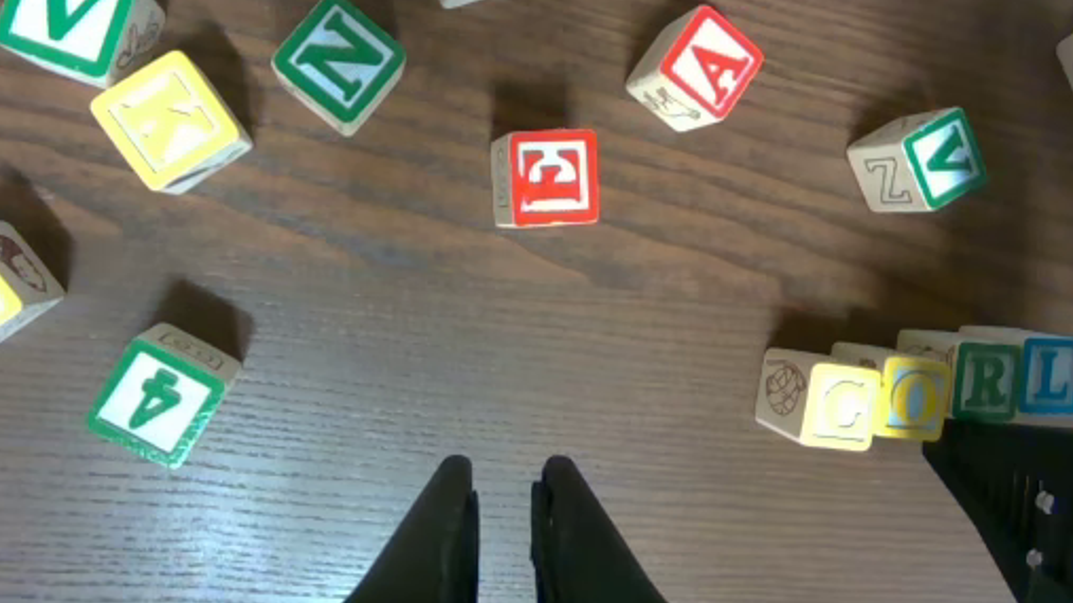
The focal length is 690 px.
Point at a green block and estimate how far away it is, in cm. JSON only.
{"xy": [944, 155], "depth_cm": 25.0}
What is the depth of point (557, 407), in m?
0.255
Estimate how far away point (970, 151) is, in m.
0.253
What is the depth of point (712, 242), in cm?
26.5
